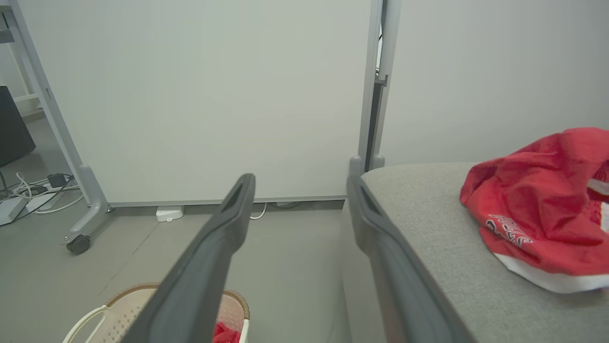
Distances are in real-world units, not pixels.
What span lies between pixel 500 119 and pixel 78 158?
56.83 inches

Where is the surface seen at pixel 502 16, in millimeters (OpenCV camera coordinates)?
(545, -417, 603)

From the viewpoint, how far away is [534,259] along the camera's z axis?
21.5 centimetres

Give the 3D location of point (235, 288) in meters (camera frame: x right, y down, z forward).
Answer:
(-0.187, 0.329, 0.633)

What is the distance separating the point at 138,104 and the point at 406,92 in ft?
2.699

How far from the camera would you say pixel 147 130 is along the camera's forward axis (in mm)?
743

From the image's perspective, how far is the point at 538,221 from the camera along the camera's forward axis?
0.242 meters

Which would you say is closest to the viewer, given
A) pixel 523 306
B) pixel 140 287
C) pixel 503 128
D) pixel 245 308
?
pixel 523 306

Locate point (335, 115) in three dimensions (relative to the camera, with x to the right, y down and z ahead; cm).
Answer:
(10.2, -17.1, 73.2)

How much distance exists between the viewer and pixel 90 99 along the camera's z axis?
694 mm

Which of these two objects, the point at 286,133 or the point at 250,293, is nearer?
the point at 250,293

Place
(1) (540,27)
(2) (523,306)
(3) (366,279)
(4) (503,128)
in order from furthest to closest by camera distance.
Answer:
(4) (503,128)
(1) (540,27)
(3) (366,279)
(2) (523,306)

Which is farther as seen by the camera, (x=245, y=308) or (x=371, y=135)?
(x=371, y=135)

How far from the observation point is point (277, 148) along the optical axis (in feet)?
2.563

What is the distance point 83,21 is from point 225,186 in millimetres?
615

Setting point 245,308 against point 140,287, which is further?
point 140,287

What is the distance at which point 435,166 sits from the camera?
0.477 meters

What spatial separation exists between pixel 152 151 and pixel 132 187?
7.21 inches

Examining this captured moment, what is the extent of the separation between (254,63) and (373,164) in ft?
1.639

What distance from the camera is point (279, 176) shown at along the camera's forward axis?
2.724 feet

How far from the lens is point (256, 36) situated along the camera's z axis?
62.9 centimetres

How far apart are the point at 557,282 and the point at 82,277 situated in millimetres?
1034

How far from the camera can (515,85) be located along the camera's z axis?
0.689 m
